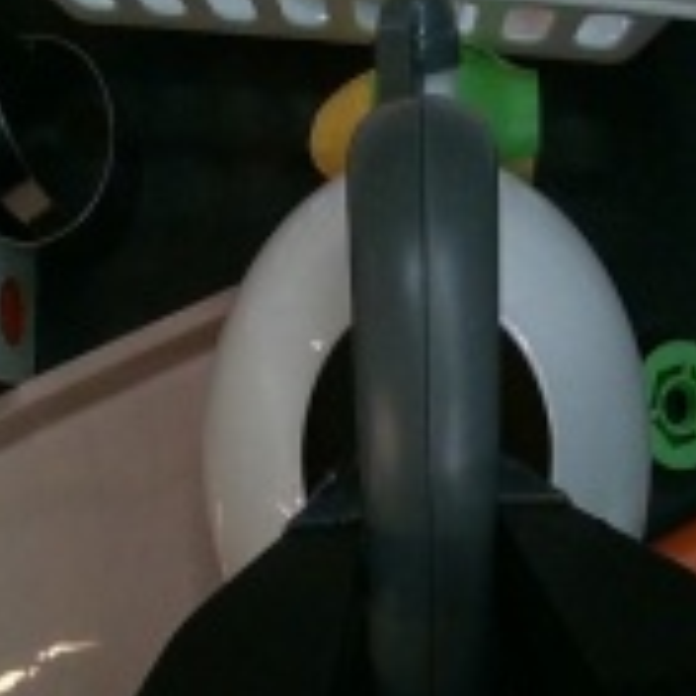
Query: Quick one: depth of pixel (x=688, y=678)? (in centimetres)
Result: It's about 7.2 cm away.
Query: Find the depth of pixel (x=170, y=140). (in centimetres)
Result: Approximately 28.7 cm.
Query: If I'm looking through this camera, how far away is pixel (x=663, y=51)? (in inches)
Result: Somewhere near 11.0 in.
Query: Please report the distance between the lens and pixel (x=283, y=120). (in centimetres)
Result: I'd estimate 28.5 cm.
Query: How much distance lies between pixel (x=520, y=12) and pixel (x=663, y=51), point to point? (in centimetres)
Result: About 6.4 cm, straight-line.
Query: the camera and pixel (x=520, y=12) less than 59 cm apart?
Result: yes
